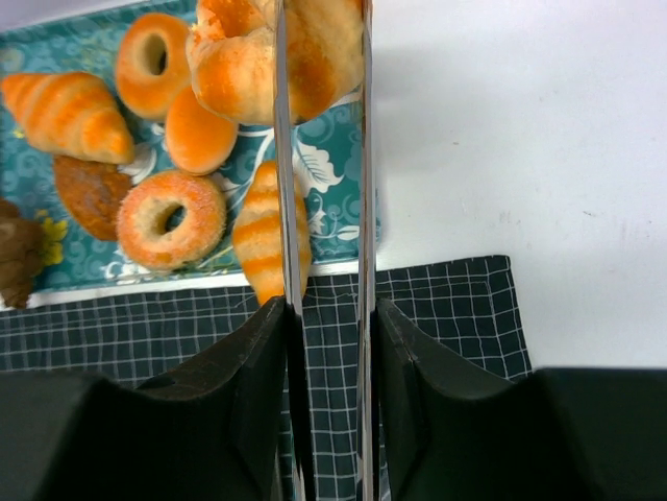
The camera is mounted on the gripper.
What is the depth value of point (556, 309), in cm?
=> 32.8
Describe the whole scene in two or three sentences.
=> A gripper with two long, thin metallic fingers and dark mounts reaches over a white surface, with a bread-like item between its fingertips at the top. To the left, several golden-brown pieces that look like bread, including ring-shaped and ridged ones, lie on a teal surface with a white leaf pattern. Below is a dark cloth with a pale grid pattern.
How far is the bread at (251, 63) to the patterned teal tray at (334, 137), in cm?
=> 17.7
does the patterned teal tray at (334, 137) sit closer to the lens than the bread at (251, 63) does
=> No.
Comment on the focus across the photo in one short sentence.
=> The middle of the photo is fairly clear, while the far left edge looks blurred and distorted.
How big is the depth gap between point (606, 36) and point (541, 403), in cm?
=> 30.6
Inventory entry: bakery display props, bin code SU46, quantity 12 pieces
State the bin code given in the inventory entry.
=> SU46
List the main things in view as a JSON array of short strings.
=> ["gripper fingers", "ring-shaped breads", "ridged breads", "smooth oval bread", "brown bread-like pieces", "teal patterned tray or mat", "dark grid-patterned cloth", "white surface"]
